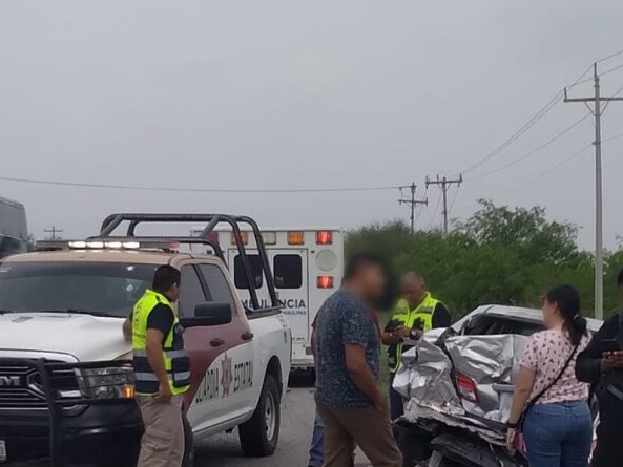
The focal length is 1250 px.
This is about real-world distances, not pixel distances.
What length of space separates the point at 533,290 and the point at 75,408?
37.0m

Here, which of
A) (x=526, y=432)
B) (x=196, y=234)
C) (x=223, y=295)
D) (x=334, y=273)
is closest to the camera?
(x=526, y=432)

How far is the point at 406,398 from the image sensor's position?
9269 millimetres

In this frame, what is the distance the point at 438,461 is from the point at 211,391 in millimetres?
2544

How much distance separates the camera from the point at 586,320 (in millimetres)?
8185

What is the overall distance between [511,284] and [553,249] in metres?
9.45

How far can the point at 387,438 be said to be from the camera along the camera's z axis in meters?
7.52

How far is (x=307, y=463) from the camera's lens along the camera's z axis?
12003mm

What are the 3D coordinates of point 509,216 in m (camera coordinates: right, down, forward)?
(9.32, -0.80, 58.78)

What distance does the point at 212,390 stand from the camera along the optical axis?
34.9 ft

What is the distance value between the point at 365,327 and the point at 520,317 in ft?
8.31

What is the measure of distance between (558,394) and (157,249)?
199 inches

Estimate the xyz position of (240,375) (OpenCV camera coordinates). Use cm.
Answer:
(-65, 130, 1146)

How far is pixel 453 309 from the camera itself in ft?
151

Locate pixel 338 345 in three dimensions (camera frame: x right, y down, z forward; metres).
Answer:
(0.16, 0.67, 7.48)

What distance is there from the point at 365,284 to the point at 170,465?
2.34m

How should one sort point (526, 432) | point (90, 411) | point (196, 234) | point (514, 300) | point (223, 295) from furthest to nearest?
point (514, 300) → point (196, 234) → point (223, 295) → point (90, 411) → point (526, 432)

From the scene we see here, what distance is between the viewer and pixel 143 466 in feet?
29.3

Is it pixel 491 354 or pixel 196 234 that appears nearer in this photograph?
pixel 491 354

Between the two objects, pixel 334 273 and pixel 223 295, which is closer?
pixel 223 295

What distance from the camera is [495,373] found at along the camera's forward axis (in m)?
8.81

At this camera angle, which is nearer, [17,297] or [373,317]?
[373,317]

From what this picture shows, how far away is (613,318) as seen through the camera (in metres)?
6.58
